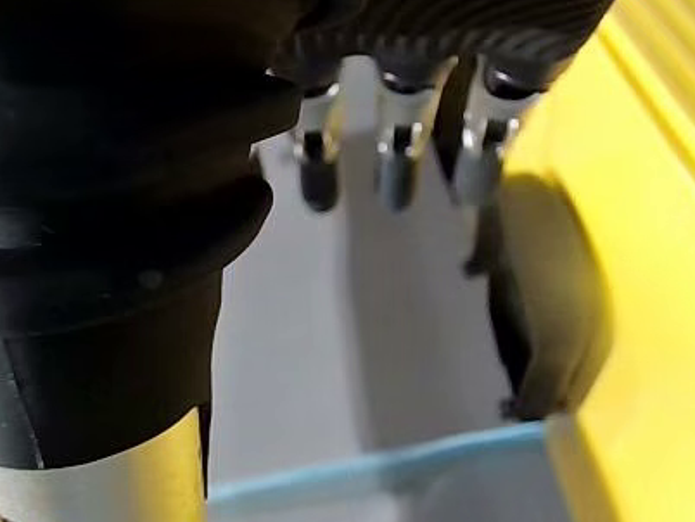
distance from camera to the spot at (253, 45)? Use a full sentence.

From where the picture was taken, the spot at (253, 45) is about 2.3 inches away.

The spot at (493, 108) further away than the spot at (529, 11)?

Yes.

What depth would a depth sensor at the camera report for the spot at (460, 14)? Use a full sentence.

Relative to the camera, the spot at (460, 14) sits at a depth of 3.6 inches.

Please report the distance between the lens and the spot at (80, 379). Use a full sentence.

In camera coordinates, the spot at (80, 379) has a depth of 2.5 inches.

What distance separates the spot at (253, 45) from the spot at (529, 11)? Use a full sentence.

The spot at (253, 45) and the spot at (529, 11) are 2.3 inches apart.

